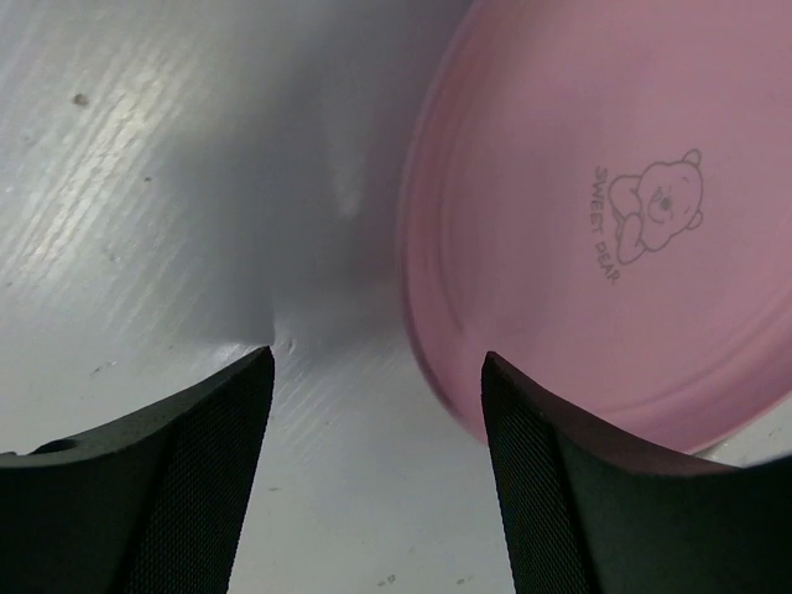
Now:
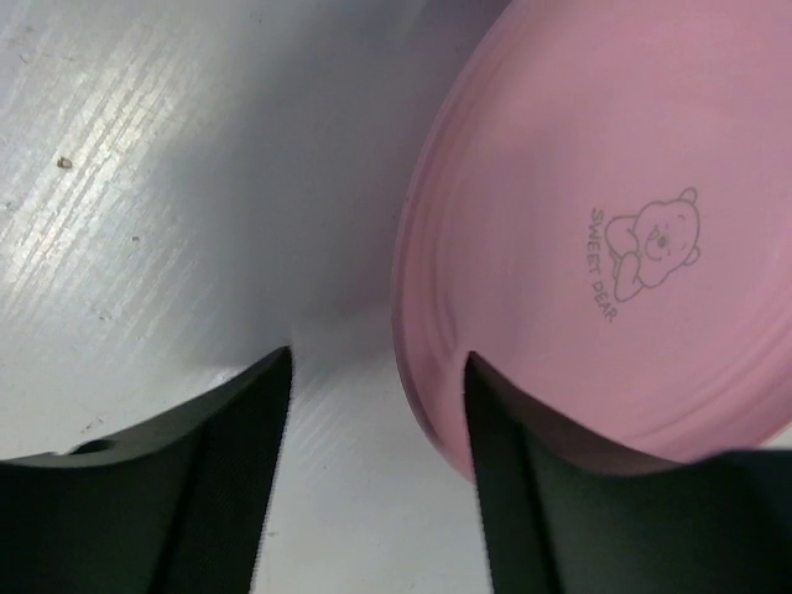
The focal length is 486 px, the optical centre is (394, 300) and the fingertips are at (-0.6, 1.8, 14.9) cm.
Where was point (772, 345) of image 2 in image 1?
[774, 315]
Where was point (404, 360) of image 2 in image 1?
[414, 336]
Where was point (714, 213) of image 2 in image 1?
[718, 177]
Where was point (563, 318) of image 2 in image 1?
[566, 278]
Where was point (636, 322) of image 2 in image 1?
[639, 286]
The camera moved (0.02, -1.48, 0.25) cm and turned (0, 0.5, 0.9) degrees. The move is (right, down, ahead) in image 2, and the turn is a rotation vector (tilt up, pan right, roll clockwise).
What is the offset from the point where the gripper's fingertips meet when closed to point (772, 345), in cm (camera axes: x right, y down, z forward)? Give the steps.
Match in image 1: (774, 315)
Lens distortion: small
Without the rotation = (774, 315) rotated by (0, -0.5, -0.9) degrees = (767, 309)
Disparity in y = 309 - 345 = -36 px
Pixels from centre = 309 - 300 = 9 px
Depth = (focal length * move down - pixels from centre * move ahead) / disparity = (486 * (-1.48) - 9 * 0.25) / (-36) = (-719.28 - 2.25) / (-36) = -721.53 / (-36) = 20.0 cm
Right of the camera ≈ 15.8 cm
Down from the camera ≈ 1.9 cm
From the fingertips = (right, down, depth) - fingertips = (15.8, 1.9, 20.0) - (-0.6, 1.8, 14.9) = (16.4, 0.1, 5.1) cm
Would closing now pinch that exact spot? no
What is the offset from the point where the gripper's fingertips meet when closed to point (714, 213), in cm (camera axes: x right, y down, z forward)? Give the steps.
Match in image 1: (718, 177)
Lens distortion: small
Without the rotation = (718, 177) rotated by (0, -0.5, -0.9) degrees = (710, 173)
Disparity in y = 173 - 213 = -40 px
Pixels from centre = 173 - 300 = -127 px
Depth = (focal length * move down - pixels from centre * move ahead) / disparity = (486 * (-1.48) - (-127) * 0.25) / (-40) = (-719.28 - (-31.75)) / (-40) = -687.53 / (-40) = 17.2 cm
Right of the camera ≈ 11.5 cm
Down from the camera ≈ -3.1 cm
From the fingertips = (right, down, depth) - fingertips = (11.5, -3.1, 17.2) - (-0.6, 1.8, 14.9) = (12.1, -4.9, 2.3) cm
Would closing now pinch that exact spot? no
